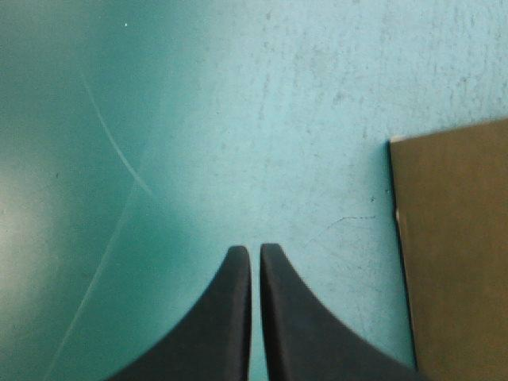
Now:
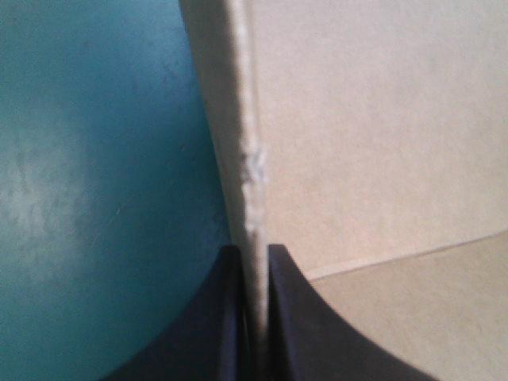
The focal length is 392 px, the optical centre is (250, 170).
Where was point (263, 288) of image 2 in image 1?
moved
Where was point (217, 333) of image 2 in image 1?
on the gripper
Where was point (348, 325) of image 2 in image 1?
on the gripper
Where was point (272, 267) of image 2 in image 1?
on the gripper
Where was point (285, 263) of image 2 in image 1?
on the gripper
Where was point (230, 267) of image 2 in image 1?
on the gripper
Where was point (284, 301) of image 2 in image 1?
on the gripper
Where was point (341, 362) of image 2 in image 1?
on the gripper
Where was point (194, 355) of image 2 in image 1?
on the gripper
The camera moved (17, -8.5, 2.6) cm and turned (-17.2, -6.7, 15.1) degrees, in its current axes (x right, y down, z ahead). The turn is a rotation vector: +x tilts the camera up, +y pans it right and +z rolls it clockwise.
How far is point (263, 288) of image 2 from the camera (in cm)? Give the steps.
Same point in image 1: it moved, so can't triangulate
Estimated depth ≈ 9.5 cm
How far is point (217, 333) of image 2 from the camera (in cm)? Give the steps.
Same point in image 1: it moves with the camera, so can't triangulate
Estimated depth ≈ 7.2 cm
